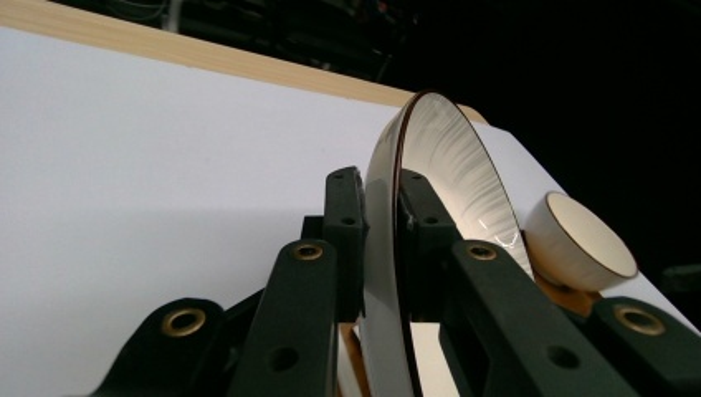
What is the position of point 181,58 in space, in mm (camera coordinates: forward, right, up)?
(403, -191, 158)

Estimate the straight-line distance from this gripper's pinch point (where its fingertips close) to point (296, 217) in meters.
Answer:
0.19

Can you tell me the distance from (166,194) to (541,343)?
25.4 centimetres

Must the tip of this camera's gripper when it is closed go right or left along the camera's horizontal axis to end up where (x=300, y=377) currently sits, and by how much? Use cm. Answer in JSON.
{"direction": "left", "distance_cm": 1.6}

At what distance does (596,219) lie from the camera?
0.41 metres

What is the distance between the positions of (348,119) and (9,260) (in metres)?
0.34

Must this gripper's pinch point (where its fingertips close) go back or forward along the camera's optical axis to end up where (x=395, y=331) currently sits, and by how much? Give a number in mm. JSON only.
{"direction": "back", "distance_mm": 32}

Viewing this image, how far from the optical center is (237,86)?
381 millimetres

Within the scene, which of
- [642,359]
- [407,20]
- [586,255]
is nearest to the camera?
[642,359]

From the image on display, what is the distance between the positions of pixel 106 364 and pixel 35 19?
0.35m

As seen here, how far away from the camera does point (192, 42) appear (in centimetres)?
43.6

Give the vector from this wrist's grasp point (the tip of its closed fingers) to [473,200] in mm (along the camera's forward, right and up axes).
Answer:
(87, 59, 6)

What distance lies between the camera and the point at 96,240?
0.20m

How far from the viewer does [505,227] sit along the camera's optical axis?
205 millimetres

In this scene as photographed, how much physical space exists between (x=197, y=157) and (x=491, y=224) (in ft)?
0.74

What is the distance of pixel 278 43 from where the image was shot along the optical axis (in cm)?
119.5

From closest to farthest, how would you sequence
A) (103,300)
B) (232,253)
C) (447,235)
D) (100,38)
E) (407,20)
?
(447,235) < (103,300) < (232,253) < (100,38) < (407,20)

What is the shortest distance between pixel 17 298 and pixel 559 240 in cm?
40.7

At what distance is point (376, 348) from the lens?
8.6 cm

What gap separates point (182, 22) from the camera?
172.3 cm

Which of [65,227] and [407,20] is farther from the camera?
[407,20]

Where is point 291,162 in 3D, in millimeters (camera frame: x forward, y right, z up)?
(340, -56, 34)

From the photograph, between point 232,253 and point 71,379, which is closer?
point 71,379

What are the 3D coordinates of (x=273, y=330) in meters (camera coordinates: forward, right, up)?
(0.054, -0.012, -0.020)

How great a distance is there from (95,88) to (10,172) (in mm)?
107

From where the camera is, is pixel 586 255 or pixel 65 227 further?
pixel 586 255

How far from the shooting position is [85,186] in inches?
8.91
